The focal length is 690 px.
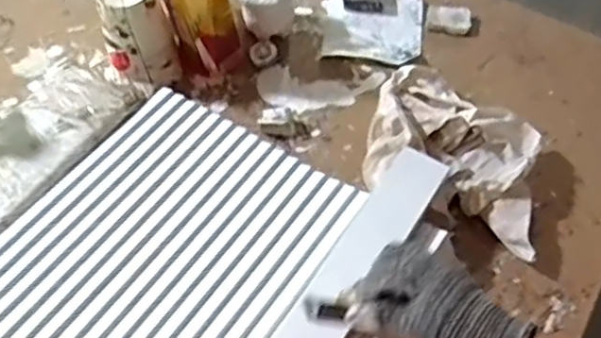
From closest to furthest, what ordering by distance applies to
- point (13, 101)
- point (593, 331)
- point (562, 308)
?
point (562, 308) < point (13, 101) < point (593, 331)

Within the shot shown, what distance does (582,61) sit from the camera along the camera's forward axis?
2.745 feet

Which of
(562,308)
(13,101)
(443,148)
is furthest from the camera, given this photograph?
(13,101)

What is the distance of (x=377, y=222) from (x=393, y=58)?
0.261 meters

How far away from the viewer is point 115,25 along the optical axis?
2.423ft

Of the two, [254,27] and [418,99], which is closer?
[418,99]

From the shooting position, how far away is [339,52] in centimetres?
83.6

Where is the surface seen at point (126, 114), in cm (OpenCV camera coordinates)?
(-18.1, -5.7, 73.0)

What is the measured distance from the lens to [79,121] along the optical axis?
2.354 ft

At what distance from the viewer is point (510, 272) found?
2.196 ft

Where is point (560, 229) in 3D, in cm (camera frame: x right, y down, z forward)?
(26.8, 6.3, 69.6)

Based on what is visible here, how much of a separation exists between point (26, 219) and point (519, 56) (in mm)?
589

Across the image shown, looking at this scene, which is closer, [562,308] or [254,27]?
[562,308]

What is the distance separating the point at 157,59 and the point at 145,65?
0.015 metres

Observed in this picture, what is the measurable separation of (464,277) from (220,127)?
31.6cm

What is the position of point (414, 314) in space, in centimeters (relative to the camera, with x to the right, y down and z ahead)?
(8.7, 11.0, 51.9)

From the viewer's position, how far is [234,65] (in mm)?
828

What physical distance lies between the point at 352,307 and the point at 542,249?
0.757ft

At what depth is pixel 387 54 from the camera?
83.2 cm

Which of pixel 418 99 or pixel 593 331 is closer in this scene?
pixel 418 99

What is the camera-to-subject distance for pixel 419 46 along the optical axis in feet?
2.746

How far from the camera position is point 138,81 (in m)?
0.795

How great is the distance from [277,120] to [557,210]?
1.034 feet
